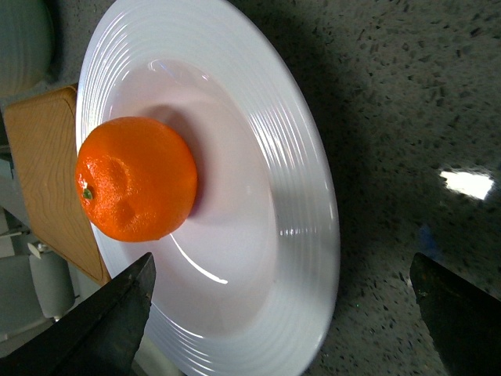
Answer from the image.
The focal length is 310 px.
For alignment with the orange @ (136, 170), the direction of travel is left.
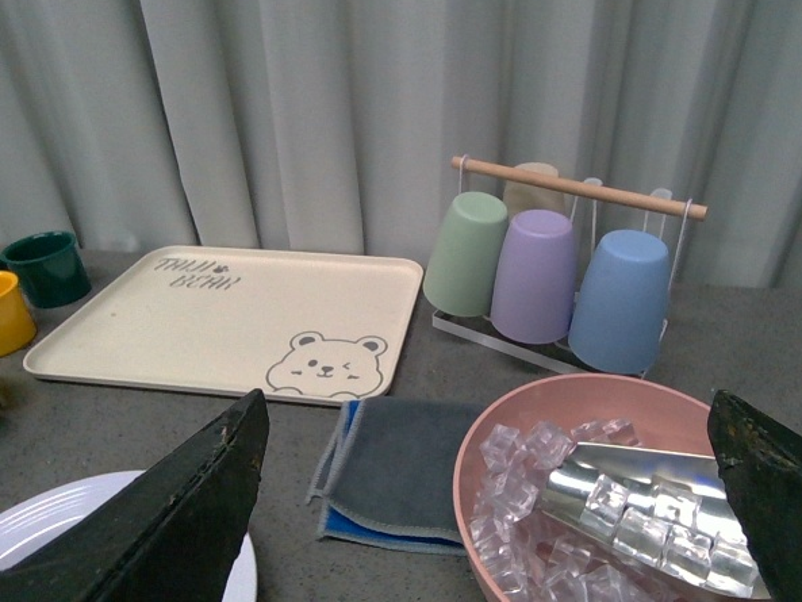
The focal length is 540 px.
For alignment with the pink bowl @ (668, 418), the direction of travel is right.
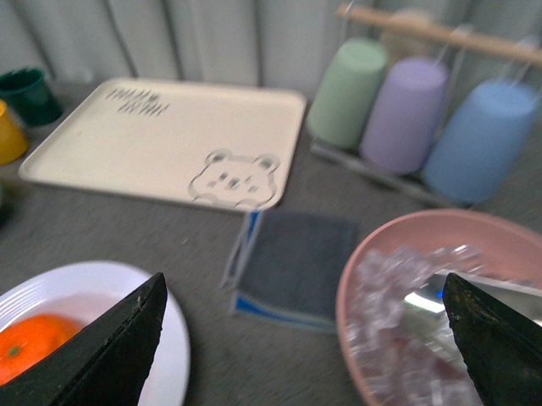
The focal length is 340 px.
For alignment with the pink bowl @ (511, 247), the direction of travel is right.
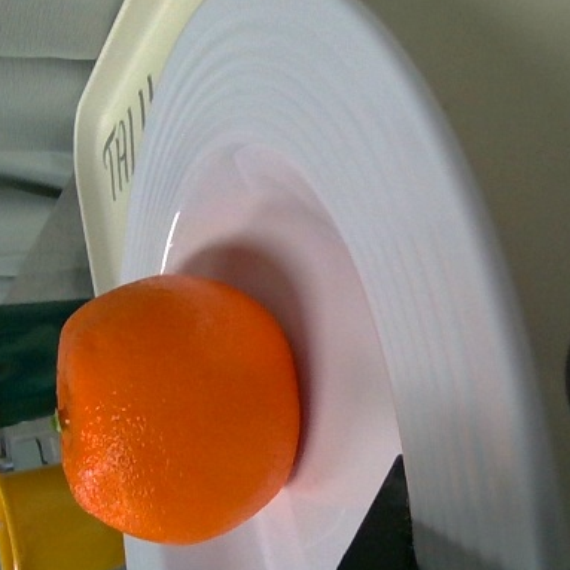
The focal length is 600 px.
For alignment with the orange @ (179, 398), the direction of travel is left.
